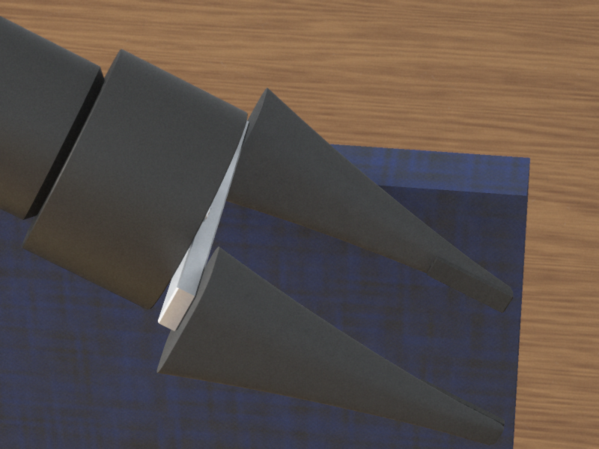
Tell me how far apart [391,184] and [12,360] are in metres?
0.16

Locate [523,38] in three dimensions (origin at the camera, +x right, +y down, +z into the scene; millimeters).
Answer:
(242, -201, 2538)

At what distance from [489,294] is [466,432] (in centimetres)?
8.0

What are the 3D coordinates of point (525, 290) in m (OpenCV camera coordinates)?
(0.213, 0.062, 2.219)

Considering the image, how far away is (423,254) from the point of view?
2.424 feet

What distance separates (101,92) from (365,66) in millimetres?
1847

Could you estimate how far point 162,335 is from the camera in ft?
2.68

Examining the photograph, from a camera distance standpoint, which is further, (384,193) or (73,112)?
(384,193)

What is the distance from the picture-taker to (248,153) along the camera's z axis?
72.9 centimetres

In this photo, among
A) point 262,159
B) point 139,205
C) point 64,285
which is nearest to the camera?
point 139,205

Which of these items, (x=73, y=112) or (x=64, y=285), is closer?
(x=73, y=112)

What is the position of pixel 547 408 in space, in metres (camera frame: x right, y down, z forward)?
(0.221, 0.164, 2.095)

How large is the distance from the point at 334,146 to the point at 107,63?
5.760ft

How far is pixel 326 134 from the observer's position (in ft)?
7.91

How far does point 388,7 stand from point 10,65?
1939 millimetres

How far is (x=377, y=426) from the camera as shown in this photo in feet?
2.73

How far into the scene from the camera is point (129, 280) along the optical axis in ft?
2.22

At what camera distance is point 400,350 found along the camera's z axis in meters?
0.81

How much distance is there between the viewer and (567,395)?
2108 millimetres

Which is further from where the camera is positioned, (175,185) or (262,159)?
(262,159)

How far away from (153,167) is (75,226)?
0.092 feet

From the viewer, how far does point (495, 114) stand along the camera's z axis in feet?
7.99

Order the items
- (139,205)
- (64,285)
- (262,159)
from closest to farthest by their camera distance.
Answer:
1. (139,205)
2. (262,159)
3. (64,285)
